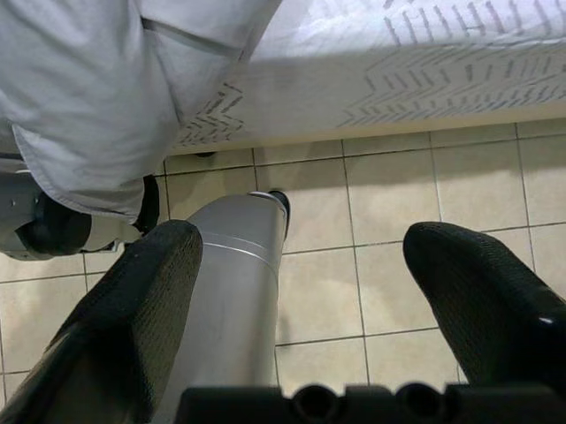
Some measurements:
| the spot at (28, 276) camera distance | 69 cm. |
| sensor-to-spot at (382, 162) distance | 71 cm. |
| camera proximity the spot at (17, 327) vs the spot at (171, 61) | The spot at (171, 61). |
